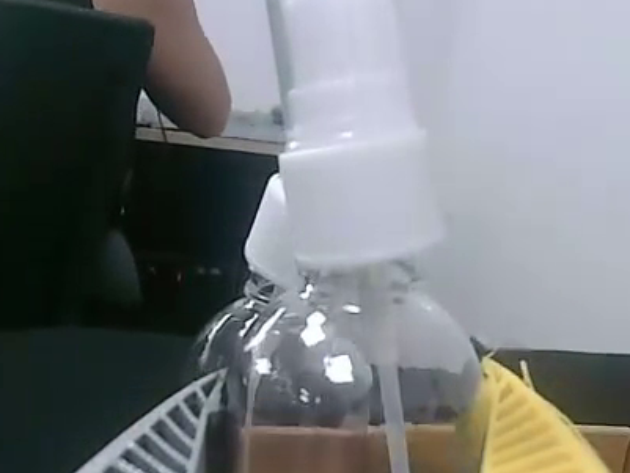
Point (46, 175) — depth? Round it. 55 centimeters
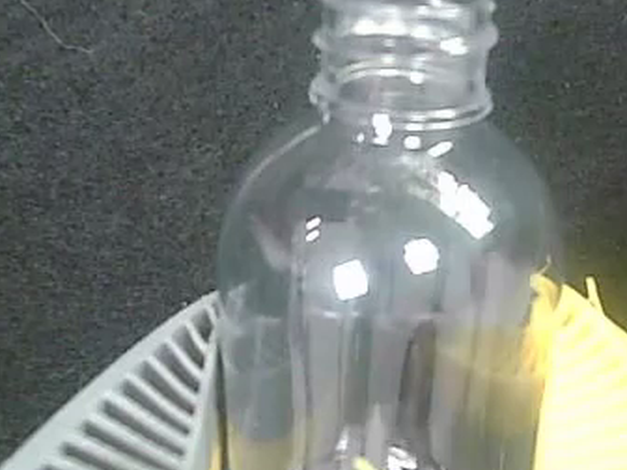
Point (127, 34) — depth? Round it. 15 centimeters
